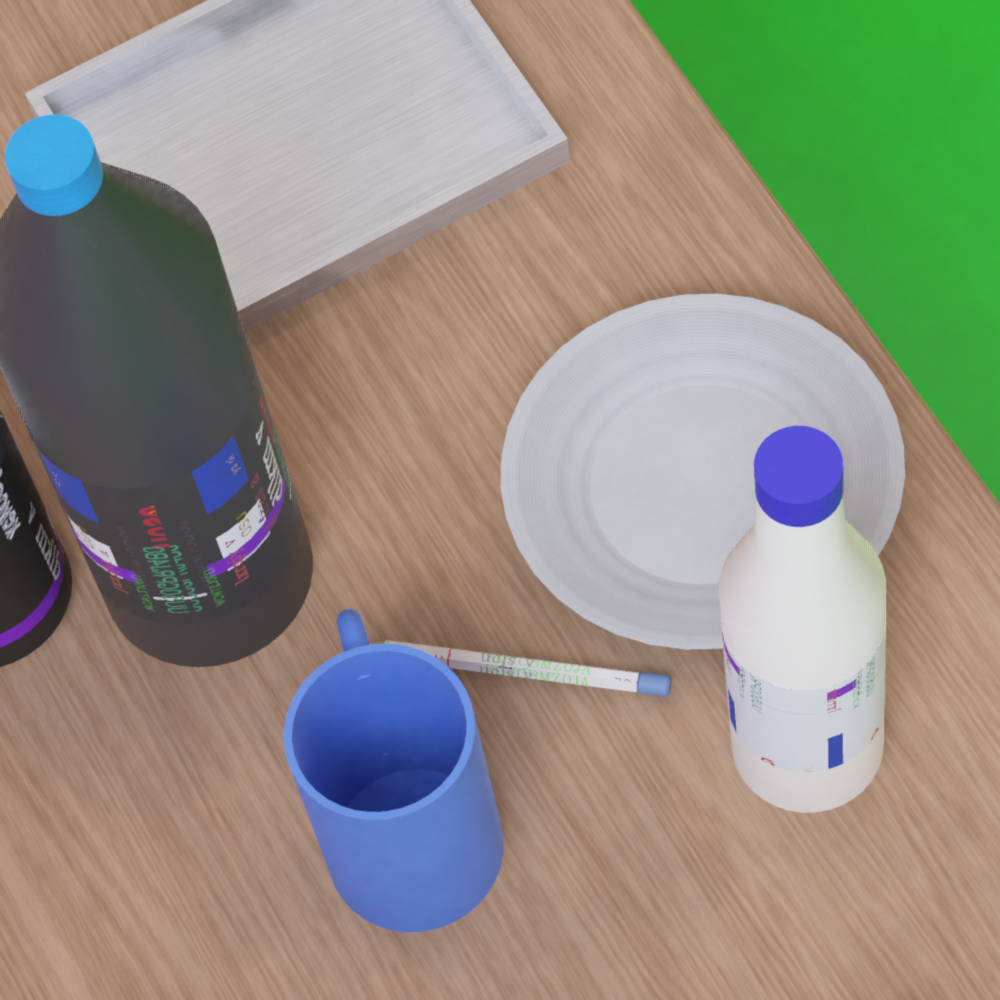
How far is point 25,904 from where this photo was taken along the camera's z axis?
1333 millimetres

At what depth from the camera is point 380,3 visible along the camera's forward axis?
1519 mm

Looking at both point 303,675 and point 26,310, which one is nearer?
point 26,310

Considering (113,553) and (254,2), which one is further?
(254,2)

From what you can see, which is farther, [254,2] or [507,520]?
[254,2]

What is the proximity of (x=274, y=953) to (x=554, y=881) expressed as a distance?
11.3 cm

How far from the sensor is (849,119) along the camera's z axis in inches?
86.32

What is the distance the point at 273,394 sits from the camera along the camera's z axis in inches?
56.36

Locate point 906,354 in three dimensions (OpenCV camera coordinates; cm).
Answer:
(25.4, -9.1, 210.7)

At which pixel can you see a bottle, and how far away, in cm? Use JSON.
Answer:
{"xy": [804, 633], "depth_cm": 118.9}

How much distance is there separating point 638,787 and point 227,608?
6.98 inches

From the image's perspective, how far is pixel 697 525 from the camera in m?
1.379

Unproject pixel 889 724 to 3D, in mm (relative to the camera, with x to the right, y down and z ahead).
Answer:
(154, 89, 1334)

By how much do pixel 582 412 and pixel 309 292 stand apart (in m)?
0.136

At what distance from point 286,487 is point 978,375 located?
2.828ft

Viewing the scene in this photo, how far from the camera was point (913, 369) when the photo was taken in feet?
6.894

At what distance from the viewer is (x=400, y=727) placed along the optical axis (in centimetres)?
130.4

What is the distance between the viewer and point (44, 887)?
1335mm

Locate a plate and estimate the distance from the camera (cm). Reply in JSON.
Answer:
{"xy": [678, 452], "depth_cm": 139.6}
